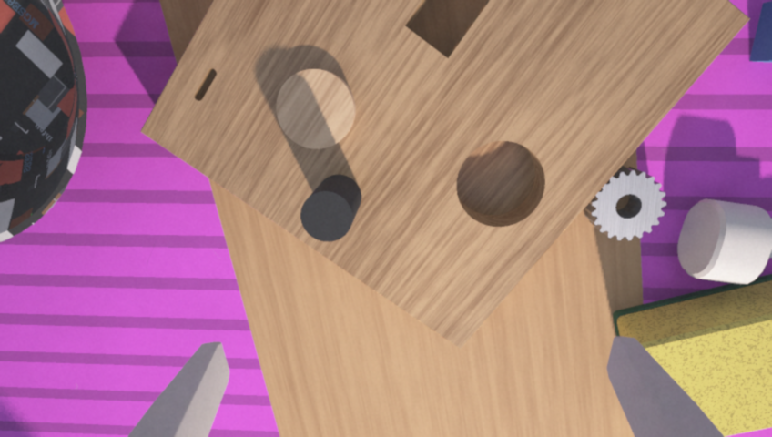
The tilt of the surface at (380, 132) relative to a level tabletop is 0°.
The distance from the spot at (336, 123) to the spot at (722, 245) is 194 mm.
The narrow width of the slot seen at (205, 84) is 4 mm.
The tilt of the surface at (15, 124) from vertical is 90°.
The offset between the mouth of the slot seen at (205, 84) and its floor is 7 mm.
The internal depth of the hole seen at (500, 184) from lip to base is 22 mm.
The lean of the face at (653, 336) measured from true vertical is 2°.
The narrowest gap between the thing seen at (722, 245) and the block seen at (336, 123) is 53 mm.
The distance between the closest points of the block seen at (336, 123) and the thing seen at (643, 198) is 4 mm.
